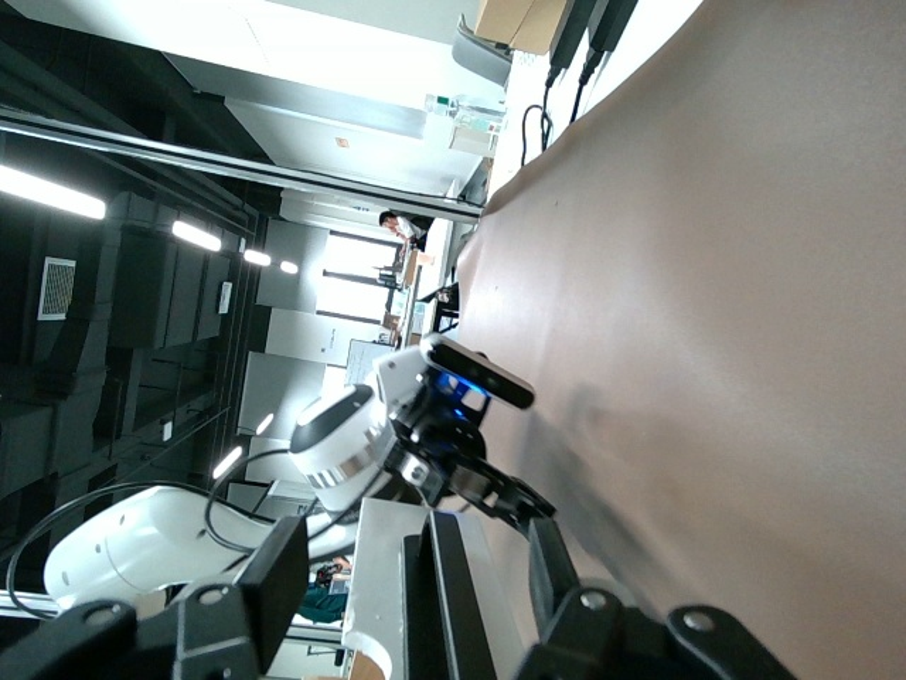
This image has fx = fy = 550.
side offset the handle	Right by 0.4 inches.
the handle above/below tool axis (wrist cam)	Down by 0.8 inches.
